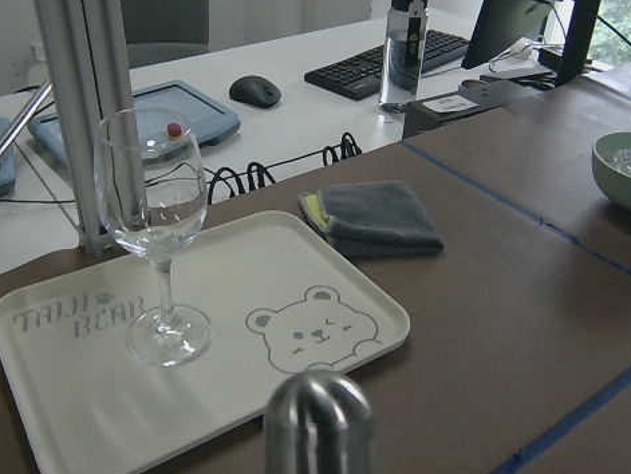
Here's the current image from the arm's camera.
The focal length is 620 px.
<question>Estimate how far from the lens the spot at pixel (389, 257) is. Give it in millimetres.</question>
<answer>624 mm</answer>
<question>Estimate how far from the lens the spot at pixel (113, 94) is. Give it in millimetres.</question>
<answer>521 mm</answer>
<question>Estimate how far from the lens the spot at pixel (413, 457) is. Give it in millimetres.</question>
<answer>442 mm</answer>
